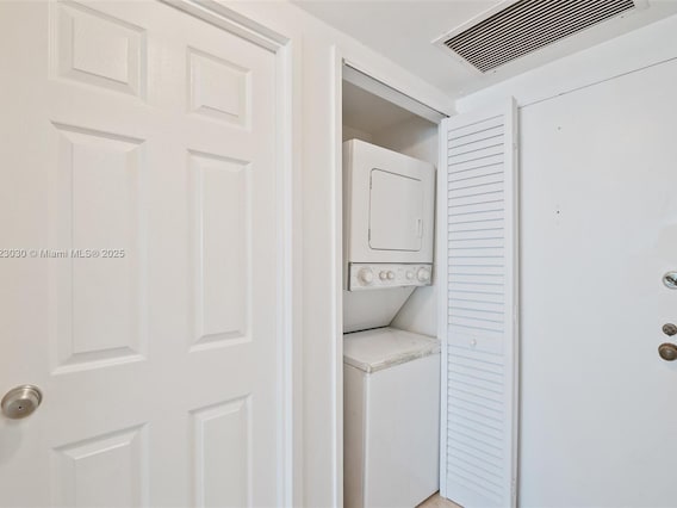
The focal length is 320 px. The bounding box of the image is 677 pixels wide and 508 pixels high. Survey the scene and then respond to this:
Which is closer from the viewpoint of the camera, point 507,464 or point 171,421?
point 171,421

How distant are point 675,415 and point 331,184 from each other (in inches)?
68.5

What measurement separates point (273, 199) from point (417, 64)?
3.58 ft

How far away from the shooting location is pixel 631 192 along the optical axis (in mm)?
1391

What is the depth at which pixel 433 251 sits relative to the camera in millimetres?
2086

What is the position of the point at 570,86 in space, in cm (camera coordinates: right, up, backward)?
(115, 83, -155)

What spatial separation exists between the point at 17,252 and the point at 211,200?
1.69 feet

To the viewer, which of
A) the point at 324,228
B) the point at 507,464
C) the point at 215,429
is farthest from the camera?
the point at 507,464

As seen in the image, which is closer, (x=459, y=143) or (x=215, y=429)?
(x=215, y=429)

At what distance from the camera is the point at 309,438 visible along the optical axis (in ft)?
4.46

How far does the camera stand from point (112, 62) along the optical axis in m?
1.00

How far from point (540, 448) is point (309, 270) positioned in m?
1.57

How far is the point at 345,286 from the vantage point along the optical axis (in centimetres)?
171

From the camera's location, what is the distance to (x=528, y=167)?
1.72 meters

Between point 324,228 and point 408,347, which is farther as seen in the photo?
point 408,347

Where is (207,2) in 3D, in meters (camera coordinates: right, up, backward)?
(-0.43, 0.84, -1.10)

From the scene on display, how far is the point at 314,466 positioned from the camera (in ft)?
4.50

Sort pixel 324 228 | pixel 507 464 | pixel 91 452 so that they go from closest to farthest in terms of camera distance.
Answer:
pixel 91 452
pixel 324 228
pixel 507 464

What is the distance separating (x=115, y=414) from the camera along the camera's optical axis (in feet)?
3.28

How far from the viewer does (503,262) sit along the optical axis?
1699mm

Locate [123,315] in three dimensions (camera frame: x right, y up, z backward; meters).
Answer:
(-0.66, -0.19, -1.02)

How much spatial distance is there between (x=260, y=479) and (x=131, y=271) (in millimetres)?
923

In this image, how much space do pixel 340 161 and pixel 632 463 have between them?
1.88 m
